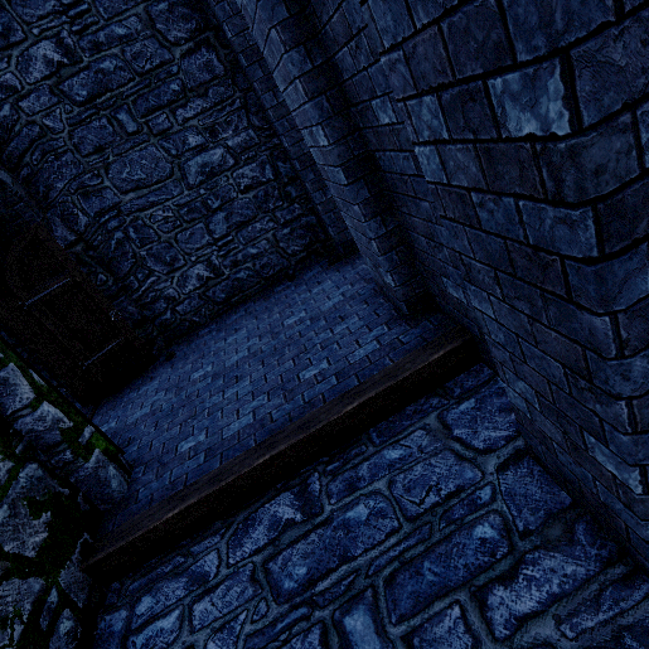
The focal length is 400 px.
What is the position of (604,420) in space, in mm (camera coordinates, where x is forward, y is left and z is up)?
(1523, -1089, -370)

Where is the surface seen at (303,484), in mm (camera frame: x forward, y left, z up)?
(3610, 178, -1390)

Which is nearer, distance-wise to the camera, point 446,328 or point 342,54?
point 342,54

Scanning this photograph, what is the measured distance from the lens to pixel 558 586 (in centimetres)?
213

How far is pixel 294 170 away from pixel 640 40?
621 cm

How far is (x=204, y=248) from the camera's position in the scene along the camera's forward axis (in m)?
6.86

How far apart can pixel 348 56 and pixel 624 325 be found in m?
2.52

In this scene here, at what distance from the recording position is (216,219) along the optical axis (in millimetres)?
6711

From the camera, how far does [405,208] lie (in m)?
3.36

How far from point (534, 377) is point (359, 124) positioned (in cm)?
245

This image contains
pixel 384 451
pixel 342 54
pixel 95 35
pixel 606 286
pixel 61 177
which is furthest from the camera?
pixel 61 177

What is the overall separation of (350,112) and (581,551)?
3.45 metres

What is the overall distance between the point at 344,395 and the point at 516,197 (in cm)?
271

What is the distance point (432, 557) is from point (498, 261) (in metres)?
1.97

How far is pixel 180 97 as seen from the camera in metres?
5.93

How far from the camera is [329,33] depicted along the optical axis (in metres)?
2.80

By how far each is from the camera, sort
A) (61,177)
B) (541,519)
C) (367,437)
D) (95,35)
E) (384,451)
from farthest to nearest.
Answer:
(61,177) > (95,35) > (367,437) > (384,451) > (541,519)

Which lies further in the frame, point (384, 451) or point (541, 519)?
point (384, 451)

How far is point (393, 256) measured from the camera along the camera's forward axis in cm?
392

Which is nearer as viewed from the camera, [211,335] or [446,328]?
[446,328]

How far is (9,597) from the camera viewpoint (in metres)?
2.99

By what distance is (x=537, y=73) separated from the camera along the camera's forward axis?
911mm

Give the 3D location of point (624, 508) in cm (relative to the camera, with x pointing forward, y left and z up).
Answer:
(179, -136, -83)
